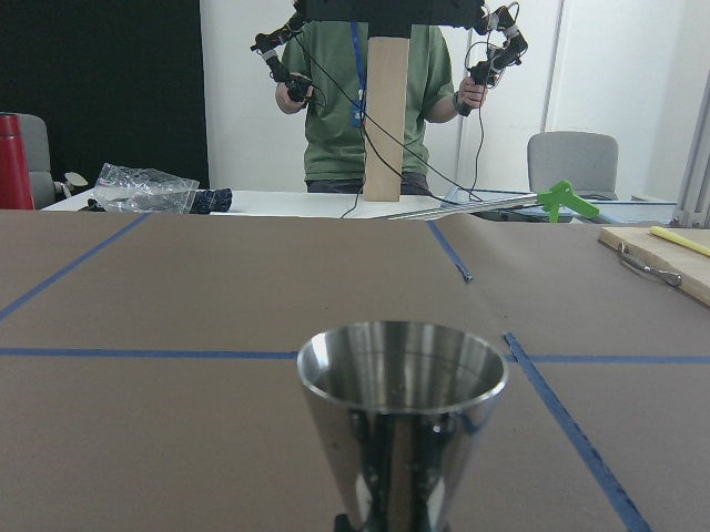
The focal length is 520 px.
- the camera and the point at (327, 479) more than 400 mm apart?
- no
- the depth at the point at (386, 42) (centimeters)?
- 123.2 cm
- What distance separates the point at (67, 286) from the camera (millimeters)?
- 479 mm
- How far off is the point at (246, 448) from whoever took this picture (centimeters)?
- 27.6 cm
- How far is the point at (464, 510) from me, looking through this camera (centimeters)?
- 24.0 cm
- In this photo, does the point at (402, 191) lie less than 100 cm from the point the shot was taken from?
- no
